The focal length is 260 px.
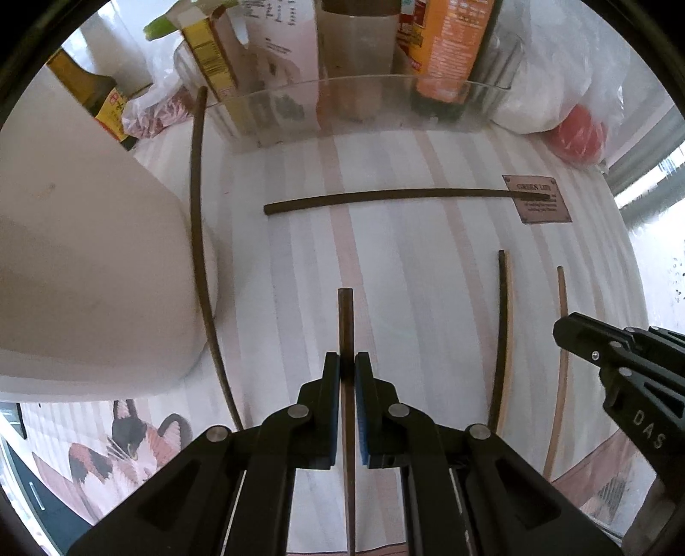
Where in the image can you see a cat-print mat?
(121,452)

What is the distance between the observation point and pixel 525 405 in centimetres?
16.9

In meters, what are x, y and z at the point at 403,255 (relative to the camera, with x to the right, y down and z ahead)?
(0.044, -0.026, 0.192)

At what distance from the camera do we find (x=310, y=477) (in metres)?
0.156

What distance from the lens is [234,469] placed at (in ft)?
0.198

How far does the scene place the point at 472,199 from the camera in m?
0.204

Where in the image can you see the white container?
(86, 278)

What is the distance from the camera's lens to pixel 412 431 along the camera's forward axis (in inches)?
2.74

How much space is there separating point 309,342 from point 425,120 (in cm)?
22.3

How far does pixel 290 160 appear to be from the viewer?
0.206 m

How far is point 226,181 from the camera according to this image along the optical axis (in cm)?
20.2

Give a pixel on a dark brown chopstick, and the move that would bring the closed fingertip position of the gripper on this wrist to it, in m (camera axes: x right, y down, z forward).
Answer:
(345, 321), offset (0.000, -0.021, -0.012)

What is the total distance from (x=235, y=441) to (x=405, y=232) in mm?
177

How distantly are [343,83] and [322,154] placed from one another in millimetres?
69

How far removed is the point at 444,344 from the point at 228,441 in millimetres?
157

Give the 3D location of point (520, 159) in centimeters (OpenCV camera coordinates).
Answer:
(19.8, -14.7, 21.9)

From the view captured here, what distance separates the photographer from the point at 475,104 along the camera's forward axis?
173mm

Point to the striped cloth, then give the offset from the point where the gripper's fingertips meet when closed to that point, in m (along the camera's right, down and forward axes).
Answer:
(407, 278), offset (0.046, -0.044, 0.058)

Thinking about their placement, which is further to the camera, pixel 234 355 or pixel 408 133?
pixel 408 133

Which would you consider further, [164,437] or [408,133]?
[408,133]
